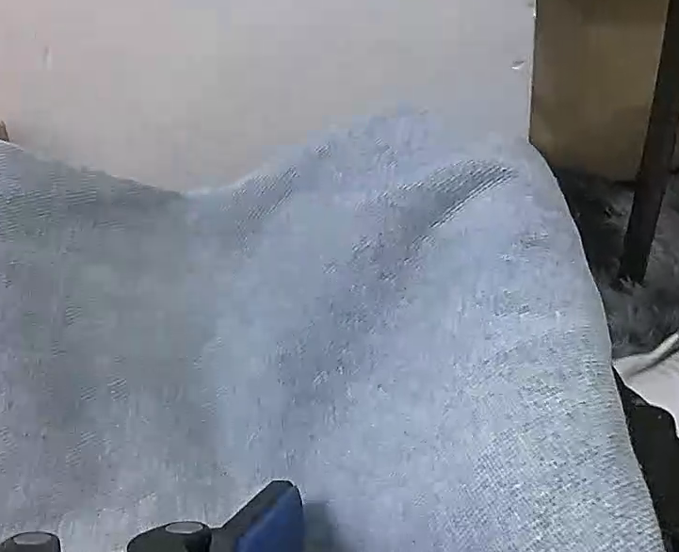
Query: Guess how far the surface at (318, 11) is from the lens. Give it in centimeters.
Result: around 23.8 centimeters
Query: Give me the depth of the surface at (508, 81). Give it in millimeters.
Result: around 253 millimeters
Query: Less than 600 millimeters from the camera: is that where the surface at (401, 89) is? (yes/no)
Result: yes
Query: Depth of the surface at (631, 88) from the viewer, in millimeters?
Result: around 475 millimeters
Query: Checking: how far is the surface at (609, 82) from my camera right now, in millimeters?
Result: around 479 millimeters
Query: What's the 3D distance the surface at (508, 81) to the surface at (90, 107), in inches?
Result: around 6.3 inches
